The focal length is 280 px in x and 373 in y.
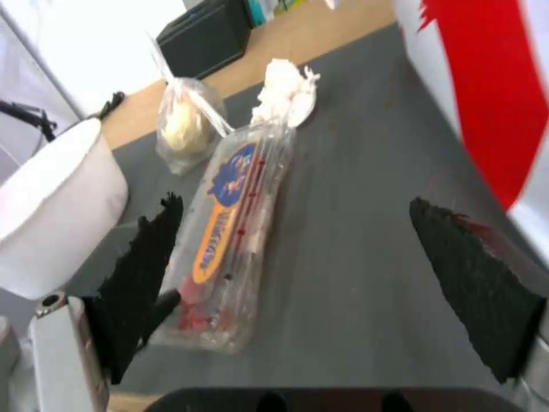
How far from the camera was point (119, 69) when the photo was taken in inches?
34.40

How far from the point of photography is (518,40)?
0.13m

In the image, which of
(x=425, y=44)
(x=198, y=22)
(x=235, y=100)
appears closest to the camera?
(x=425, y=44)

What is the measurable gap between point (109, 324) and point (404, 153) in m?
0.28

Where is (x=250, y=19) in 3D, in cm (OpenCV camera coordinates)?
(-6.6, -37.0, 73.3)

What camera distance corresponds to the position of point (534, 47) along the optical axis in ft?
0.41

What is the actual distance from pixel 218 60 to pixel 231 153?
0.40 m

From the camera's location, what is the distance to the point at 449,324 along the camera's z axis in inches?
7.27

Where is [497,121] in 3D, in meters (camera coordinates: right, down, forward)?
(0.128, -0.036, 0.158)

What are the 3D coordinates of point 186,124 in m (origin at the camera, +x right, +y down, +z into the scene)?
(-0.130, -0.088, 0.405)

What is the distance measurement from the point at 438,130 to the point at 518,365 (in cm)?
23.8

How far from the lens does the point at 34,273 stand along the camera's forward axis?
0.37m

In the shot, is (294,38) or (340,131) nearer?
(340,131)

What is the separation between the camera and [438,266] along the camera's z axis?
0.11 meters

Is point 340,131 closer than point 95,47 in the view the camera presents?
Yes

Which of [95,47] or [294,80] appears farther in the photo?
[95,47]

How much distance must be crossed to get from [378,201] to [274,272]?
0.11 meters

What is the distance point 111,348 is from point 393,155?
0.913 ft

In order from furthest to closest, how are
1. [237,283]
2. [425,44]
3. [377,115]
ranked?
1. [377,115]
2. [237,283]
3. [425,44]

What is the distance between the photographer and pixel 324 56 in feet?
1.51

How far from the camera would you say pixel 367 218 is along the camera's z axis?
0.846 feet

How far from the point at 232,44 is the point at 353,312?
1.828ft

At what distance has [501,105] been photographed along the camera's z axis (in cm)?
15.1
